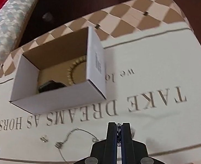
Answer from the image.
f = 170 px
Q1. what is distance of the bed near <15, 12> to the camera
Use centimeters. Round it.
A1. 75

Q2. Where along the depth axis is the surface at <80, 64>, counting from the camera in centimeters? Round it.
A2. 36

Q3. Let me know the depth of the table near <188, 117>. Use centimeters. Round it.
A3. 23

